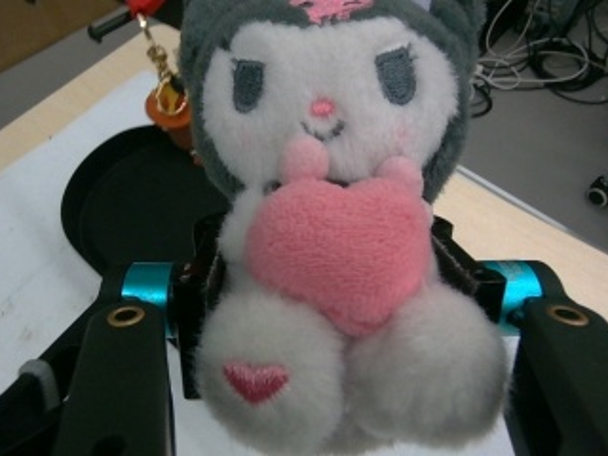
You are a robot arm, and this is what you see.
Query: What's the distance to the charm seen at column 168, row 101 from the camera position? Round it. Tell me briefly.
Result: Close to 0.25 m.
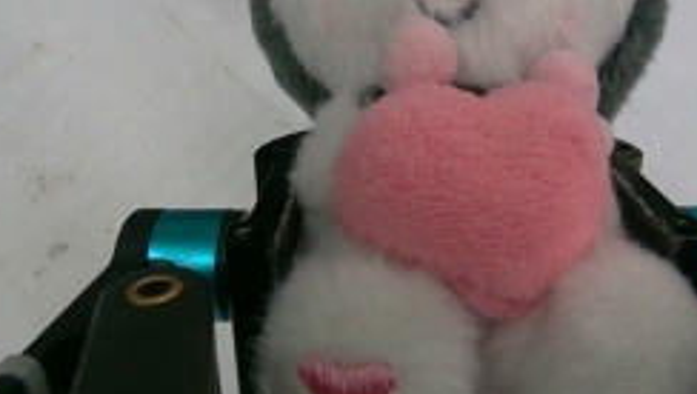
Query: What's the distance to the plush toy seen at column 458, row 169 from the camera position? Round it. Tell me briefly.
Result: Close to 0.05 m.
